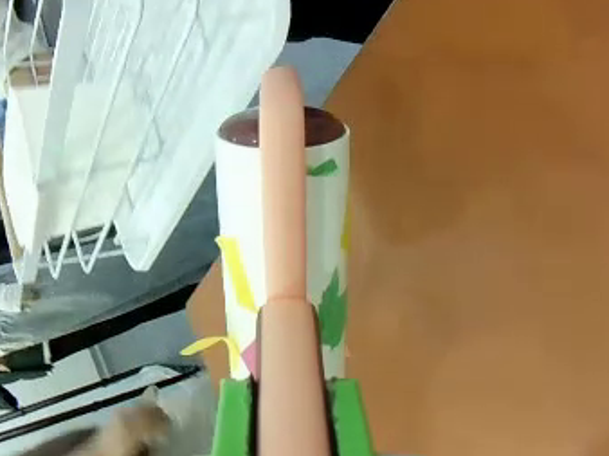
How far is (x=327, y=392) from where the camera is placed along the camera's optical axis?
0.141 m

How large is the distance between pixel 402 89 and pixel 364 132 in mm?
72

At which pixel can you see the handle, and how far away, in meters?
(285, 345), 0.150 meters

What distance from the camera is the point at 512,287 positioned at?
0.511 meters

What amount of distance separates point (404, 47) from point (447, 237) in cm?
17.2

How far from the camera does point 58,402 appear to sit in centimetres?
380.9

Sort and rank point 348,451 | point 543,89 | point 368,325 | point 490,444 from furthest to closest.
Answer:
1. point 368,325
2. point 490,444
3. point 543,89
4. point 348,451

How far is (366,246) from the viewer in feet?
2.218

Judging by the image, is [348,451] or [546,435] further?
[546,435]

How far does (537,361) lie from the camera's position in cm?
49.9

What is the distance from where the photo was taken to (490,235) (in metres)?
0.521

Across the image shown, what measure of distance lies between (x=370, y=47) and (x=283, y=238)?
0.464 meters

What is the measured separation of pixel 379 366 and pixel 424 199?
0.712 ft

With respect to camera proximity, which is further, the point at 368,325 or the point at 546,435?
the point at 368,325

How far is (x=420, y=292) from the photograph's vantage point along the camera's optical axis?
0.620 meters

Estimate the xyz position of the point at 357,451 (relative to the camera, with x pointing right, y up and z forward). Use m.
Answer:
(0.010, -0.042, 0.117)

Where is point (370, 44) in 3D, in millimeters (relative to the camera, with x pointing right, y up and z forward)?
(62, 174, 602)

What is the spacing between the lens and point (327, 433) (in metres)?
0.125
